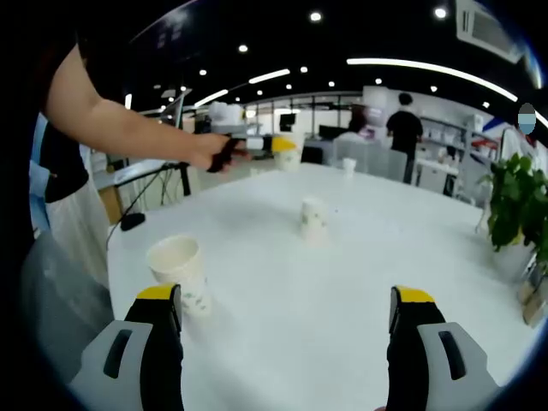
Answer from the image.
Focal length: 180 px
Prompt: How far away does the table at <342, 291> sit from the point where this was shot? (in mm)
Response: Roughly 257 mm from the viewpoint.

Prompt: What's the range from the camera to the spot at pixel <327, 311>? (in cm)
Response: The depth is 22.5 cm.

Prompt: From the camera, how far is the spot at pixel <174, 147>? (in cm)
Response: 29.5 cm or so.

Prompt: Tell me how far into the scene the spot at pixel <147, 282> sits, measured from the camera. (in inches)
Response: 9.6 in, roughly.

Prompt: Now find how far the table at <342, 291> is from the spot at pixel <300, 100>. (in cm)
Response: approx 663.1 cm

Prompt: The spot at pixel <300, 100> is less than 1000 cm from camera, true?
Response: Yes

